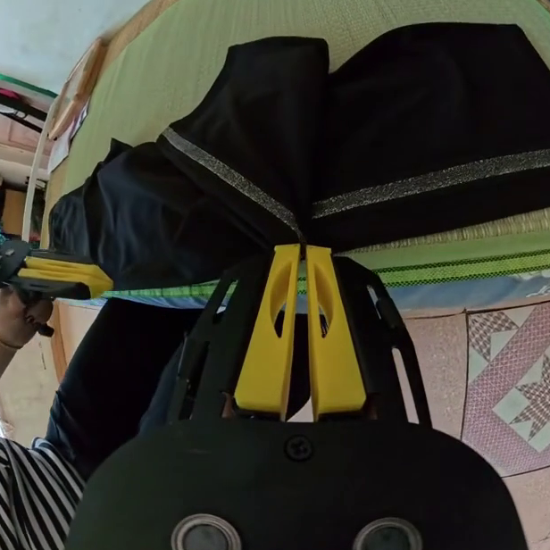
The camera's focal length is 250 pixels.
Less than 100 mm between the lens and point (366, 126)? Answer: No
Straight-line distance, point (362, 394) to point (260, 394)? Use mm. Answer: Measured point to point, point (362, 394) and point (260, 394) are 27 mm apart.
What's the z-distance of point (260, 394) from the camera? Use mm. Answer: The z-distance from the camera to point (260, 394) is 64 mm.
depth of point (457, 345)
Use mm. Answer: Measured from the camera, point (457, 345) is 610 mm away.
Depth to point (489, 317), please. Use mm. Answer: From the look of it, point (489, 317) is 558 mm from the camera.
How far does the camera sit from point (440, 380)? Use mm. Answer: The depth at point (440, 380) is 634 mm.
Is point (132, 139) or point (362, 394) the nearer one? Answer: Looking at point (132, 139) and point (362, 394), the camera sits closer to point (362, 394).
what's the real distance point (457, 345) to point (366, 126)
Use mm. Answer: The distance of point (457, 345) from point (366, 126) is about 717 mm.
